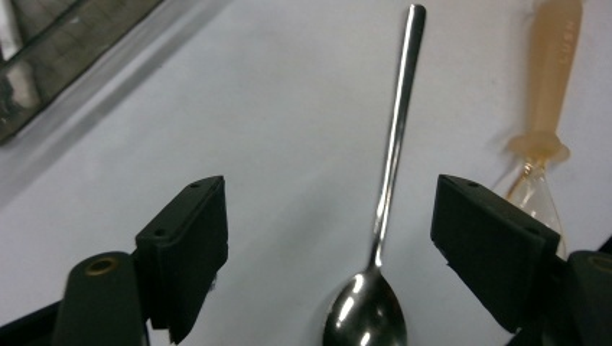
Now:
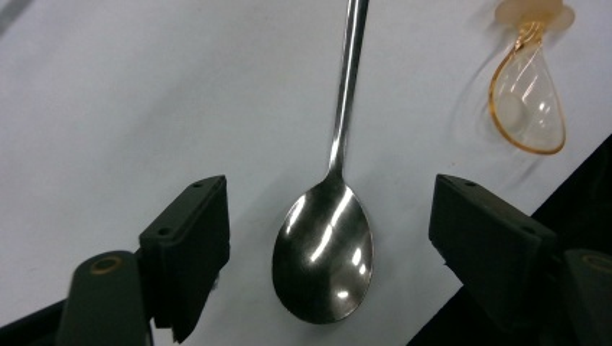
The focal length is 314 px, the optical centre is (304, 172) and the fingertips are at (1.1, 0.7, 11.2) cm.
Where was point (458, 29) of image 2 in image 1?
[477, 150]
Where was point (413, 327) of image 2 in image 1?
out of view
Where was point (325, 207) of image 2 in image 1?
[369, 307]
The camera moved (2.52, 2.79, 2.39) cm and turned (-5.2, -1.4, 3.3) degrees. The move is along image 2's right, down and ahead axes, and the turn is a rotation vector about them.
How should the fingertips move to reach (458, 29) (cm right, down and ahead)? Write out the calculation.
Same point in image 1: (477, 150)
Lens distortion: small
Corrected for the turn = (477, 150) rotated by (5.2, 1.4, -3.3) degrees = (487, 110)
Disparity in y = 110 - 29 = 81 px
Pixels from centre = 110 - 172 = -62 px
Depth = (focal length · move down - pixels from centre · move ahead) / disparity = (314 · 2.79 - (-62) · 2.39) / 81 = (876.06 - (-148.18)) / 81 = 1024.24 / 81 = 12.6 cm
Right of the camera = (x - centre x) · depth / focal length = (458 - 304) · 12.6 / 314 = 6.2 cm
Down from the camera = (y - centre y) · depth / focal length = (29 - 172) · 12.6 / 314 = -5.7 cm
From the fingertips = (right, down, depth) - fingertips = (6.2, -5.7, 12.6) - (1.1, 0.7, 11.2) = (5.1, -6.4, 1.4) cm
Between the fingers? no
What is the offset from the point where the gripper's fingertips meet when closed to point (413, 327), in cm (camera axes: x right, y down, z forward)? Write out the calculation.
Same point in image 1: out of view, so can't triangulate
Depth by eye ≈ 11.9 cm
Right of the camera = (x - centre x) · depth / focal length = (413 - 304) · 11.9 / 314 = 4.1 cm
Down from the camera = (y - centre y) · depth / focal length = (327 - 172) · 11.9 / 314 = 5.9 cm
From the fingertips = (right, down, depth) - fingertips = (4.1, 5.9, 11.9) - (1.1, 0.7, 11.2) = (3.0, 5.2, 0.7) cm
Between the fingers? no
